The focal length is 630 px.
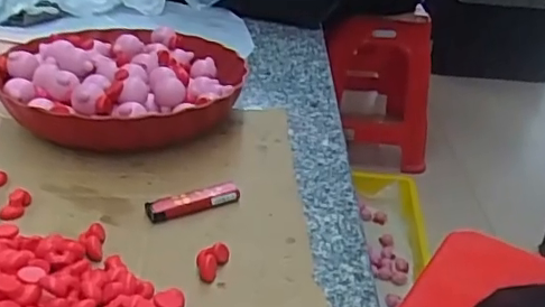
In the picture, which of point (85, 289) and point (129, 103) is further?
point (129, 103)

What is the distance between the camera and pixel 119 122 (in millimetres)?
523

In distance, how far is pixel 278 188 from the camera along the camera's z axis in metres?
0.550

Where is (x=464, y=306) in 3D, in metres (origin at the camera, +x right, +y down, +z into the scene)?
(0.237, 0.188, 0.778)

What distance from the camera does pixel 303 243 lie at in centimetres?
48.8

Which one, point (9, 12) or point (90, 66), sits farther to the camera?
point (9, 12)

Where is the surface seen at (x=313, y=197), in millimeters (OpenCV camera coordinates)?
(36, 38, 545)

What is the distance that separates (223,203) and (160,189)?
5.8 cm

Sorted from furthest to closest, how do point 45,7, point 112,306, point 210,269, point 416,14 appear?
point 416,14 → point 45,7 → point 210,269 → point 112,306

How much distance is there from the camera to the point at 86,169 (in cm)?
54.3

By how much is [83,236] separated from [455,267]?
1.902ft

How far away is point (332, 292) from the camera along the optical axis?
446 mm

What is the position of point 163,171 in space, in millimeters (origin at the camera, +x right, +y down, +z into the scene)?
(-96, 16, 550)

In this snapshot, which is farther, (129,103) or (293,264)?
(129,103)

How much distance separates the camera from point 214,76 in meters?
0.672

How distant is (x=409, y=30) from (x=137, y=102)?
163.8 centimetres

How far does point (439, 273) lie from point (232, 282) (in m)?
0.491

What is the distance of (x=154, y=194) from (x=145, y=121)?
0.062 metres

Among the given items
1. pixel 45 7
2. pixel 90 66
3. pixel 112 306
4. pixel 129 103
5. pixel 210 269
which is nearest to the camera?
pixel 112 306

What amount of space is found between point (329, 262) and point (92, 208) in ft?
0.626

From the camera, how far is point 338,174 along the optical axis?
0.581 m

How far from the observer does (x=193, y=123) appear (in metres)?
0.560

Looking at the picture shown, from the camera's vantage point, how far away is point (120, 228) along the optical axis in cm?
48.1
